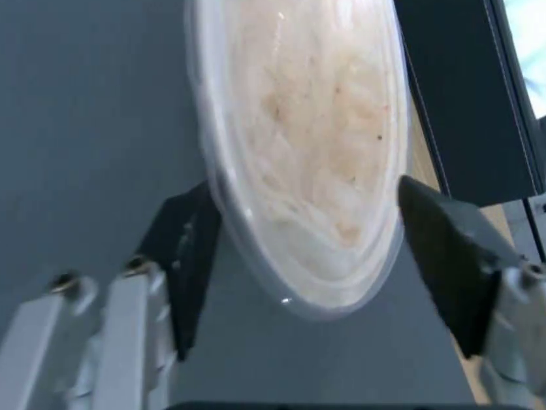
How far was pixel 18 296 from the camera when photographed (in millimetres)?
128

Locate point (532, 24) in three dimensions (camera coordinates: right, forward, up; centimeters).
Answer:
(26.2, 30.5, 13.6)

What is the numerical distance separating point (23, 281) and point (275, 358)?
5.02 inches

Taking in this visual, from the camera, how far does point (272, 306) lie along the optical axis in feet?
0.646

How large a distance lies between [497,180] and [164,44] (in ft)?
1.051

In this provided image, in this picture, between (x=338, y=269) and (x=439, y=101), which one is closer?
(x=338, y=269)

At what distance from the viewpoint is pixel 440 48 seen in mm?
307

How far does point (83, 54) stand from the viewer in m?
0.153

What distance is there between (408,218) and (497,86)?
0.245 meters

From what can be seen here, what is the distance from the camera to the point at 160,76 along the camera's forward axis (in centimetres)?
17.4

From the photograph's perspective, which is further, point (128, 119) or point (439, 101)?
point (439, 101)

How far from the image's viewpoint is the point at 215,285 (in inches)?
6.95

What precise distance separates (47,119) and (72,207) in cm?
3.0

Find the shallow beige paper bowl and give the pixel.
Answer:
[301, 123]

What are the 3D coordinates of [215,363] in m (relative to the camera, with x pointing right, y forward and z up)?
(-0.030, 0.171, -0.062)

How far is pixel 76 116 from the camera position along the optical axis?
0.148 meters

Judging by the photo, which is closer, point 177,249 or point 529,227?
point 177,249

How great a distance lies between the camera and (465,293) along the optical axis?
0.291 feet
